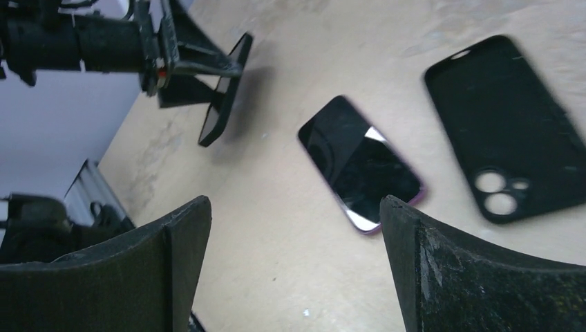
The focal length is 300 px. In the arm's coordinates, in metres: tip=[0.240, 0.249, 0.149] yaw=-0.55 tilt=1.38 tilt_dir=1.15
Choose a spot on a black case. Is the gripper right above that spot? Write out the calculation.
Black case: pixel (513, 136)
Going straight down, the gripper lands at: (388, 247)
Gap right in the image ~ 0.109 m
Gap up in the image ~ 0.068 m
Image right, in the arm's axes = (cos(yaw), sin(yaw)) = (cos(-0.55), sin(-0.55)) = (0.853, -0.523)
Image up, in the arm's axes = (-sin(yaw), cos(yaw)) = (0.523, 0.853)
Move = gap right * image right + gap up * image up = 0.109 * (0.853, -0.523) + 0.068 * (0.523, 0.853) = (0.129, 0.001) m
New position = tip + move = (0.240, 0.249) + (0.129, 0.001) = (0.369, 0.250) m
Length of the move = sqrt(0.129**2 + 0.001**2) = 0.129 m
Lined up (within 0.02 m)? 0.129 >= 0.02, so no
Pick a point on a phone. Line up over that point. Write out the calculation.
Phone: pixel (367, 174)
Going straight down, the gripper lands at: (388, 247)
Gap right in the image ~ -0.007 m
Gap up in the image ~ 0.065 m
Image right, in the arm's axes = (cos(yaw), sin(yaw)) = (cos(-0.55), sin(-0.55)) = (0.853, -0.523)
Image up, in the arm's axes = (-sin(yaw), cos(yaw)) = (0.523, 0.853)
Move = gap right * image right + gap up * image up = -0.007 * (0.853, -0.523) + 0.065 * (0.523, 0.853) = (0.028, 0.059) m
New position = tip + move = (0.240, 0.249) + (0.028, 0.059) = (0.268, 0.308) m
Length of the move = sqrt(0.028**2 + 0.059**2) = 0.065 m
Lined up before the move (within 0.02 m)? 0.065 >= 0.02, so no
